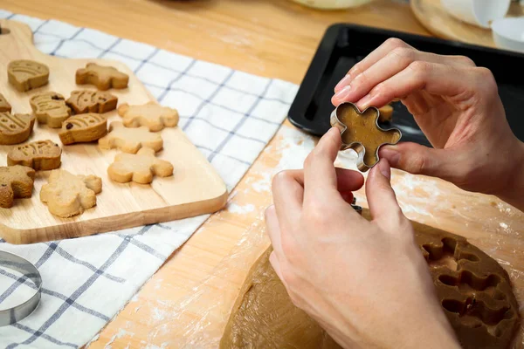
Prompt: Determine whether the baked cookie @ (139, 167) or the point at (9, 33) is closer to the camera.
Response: The baked cookie @ (139, 167)

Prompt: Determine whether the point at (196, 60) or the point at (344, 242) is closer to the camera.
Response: The point at (344, 242)

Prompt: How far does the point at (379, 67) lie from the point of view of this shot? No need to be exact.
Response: 24 inches

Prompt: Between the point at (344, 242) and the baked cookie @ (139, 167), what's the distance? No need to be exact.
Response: 9 inches

